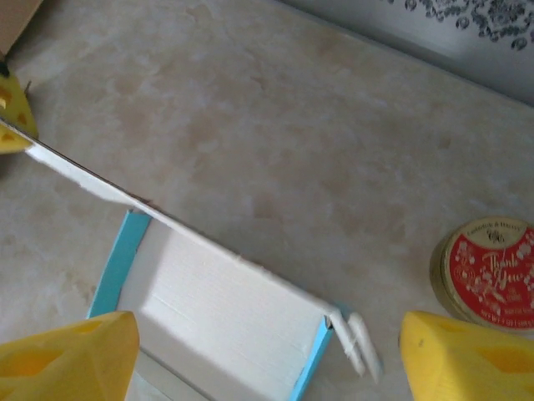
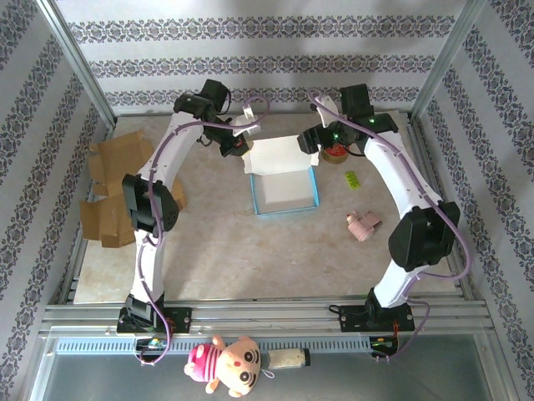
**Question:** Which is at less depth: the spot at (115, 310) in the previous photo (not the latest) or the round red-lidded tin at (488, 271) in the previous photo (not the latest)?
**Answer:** The round red-lidded tin at (488, 271) in the previous photo (not the latest).

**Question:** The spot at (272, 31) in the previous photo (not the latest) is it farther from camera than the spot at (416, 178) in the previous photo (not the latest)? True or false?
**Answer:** True.

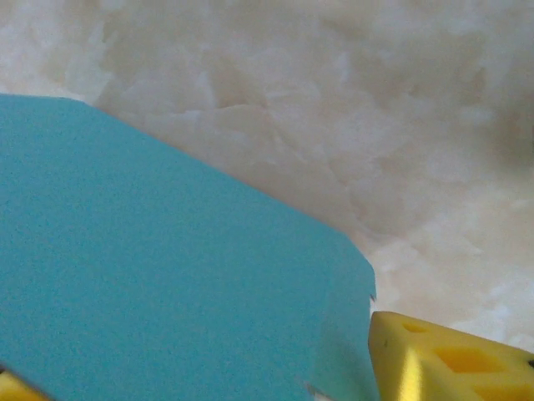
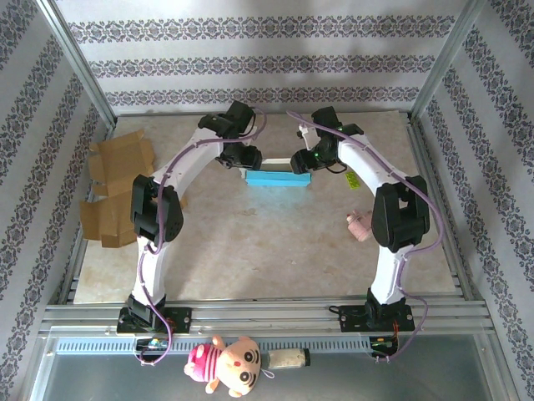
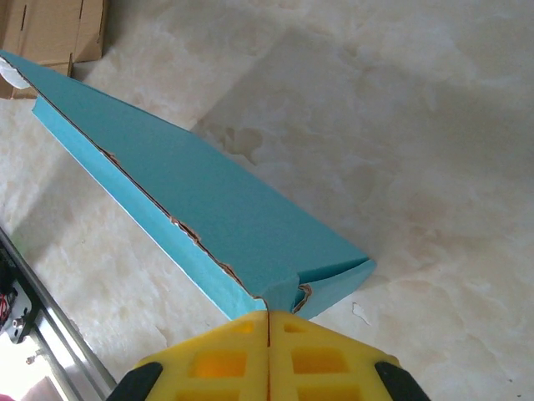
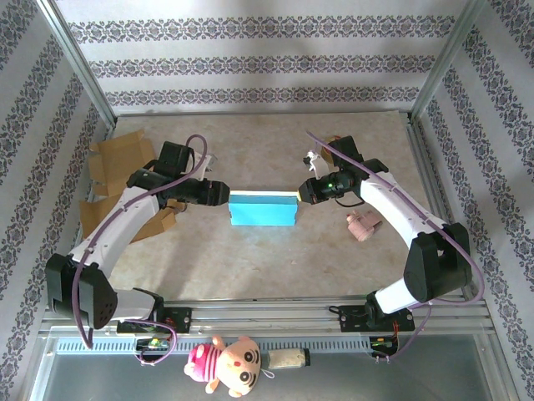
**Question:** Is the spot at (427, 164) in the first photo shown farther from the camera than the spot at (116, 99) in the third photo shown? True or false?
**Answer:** True.

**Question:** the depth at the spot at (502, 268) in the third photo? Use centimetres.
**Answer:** 18.1 centimeters.

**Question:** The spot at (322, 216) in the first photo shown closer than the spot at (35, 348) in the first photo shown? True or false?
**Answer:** False.

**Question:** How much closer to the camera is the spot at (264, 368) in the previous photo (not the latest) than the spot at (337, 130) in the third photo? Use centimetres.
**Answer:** 13.3 centimeters.

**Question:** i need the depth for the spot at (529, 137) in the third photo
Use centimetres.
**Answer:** 17.7 centimeters.

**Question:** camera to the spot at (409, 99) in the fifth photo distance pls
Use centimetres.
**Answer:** 21.7 centimeters.

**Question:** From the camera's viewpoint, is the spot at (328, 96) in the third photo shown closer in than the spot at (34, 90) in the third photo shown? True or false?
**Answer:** True.

